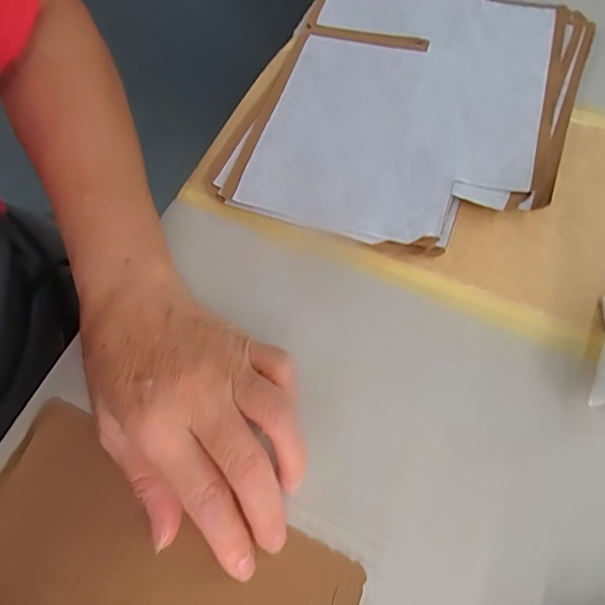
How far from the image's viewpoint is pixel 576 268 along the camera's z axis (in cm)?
27.3

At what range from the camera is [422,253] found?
282 mm

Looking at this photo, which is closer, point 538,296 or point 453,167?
point 538,296

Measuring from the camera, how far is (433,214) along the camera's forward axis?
0.935 feet

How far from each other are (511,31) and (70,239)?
34.4 centimetres

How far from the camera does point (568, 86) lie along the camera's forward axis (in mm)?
314

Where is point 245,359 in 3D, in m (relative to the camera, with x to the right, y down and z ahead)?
(-0.028, 0.028, 0.227)

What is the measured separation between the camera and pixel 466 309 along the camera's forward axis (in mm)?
269

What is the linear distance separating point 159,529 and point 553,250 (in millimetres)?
268

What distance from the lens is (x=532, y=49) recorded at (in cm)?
32.7

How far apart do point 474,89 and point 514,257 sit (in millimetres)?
130

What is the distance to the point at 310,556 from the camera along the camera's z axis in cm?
22.4

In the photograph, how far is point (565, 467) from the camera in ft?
0.761

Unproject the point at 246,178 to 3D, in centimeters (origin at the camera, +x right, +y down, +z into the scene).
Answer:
(-3.7, -8.2, 30.3)

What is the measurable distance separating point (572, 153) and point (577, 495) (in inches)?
8.53

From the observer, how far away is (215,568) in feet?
0.740

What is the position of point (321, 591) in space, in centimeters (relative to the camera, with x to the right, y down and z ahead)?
(0.9, 13.5, 21.8)

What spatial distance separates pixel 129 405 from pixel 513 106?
30.3 cm

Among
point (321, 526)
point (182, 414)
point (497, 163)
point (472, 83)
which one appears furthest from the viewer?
point (472, 83)

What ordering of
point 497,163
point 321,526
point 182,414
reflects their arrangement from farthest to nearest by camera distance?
point 497,163 > point 321,526 > point 182,414

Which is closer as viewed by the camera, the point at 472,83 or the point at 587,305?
the point at 587,305

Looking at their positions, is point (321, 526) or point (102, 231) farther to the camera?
point (102, 231)

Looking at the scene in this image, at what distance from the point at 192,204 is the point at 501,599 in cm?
28.2
